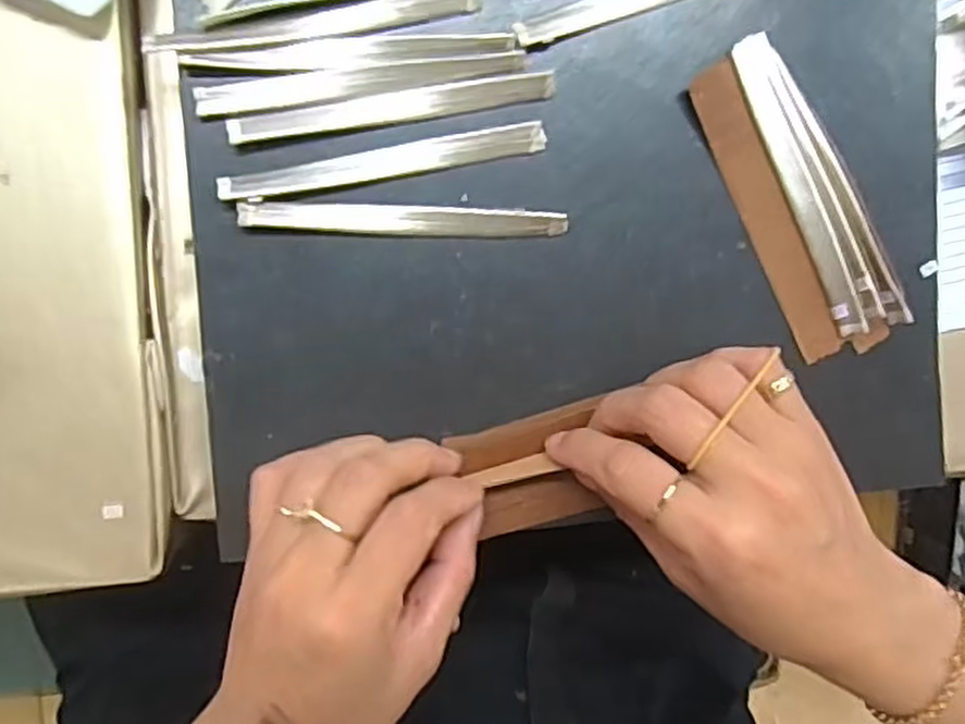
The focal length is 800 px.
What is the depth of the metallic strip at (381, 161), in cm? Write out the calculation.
Opposite edges: (217, 196), (545, 134)
Actual size ≈ 12.6 cm
Size in pixels = sqrt((545 - 217)^2 + (196 - 134)^2) = 334 px
Distance from the camera = focal length * actual size / size in pixels = 800 * 12.6 / 334 = 30.2 cm
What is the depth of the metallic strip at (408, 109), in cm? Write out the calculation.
Opposite edges: (228, 136), (553, 83)
Actual size ≈ 12.3 cm
Size in pixels = sqrt((553 - 228)^2 + (136 - 83)^2) = 329 px
Distance from the camera = focal length * actual size / size in pixels = 800 * 12.3 / 329 = 29.9 cm
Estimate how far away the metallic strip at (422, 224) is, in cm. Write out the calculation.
Opposite edges: (237, 218), (568, 227)
Actual size ≈ 12.7 cm
Size in pixels = sqrt((568 - 237)^2 + (227 - 218)^2) = 331 px
Distance from the camera = focal length * actual size / size in pixels = 800 * 12.7 / 331 = 30.7 cm
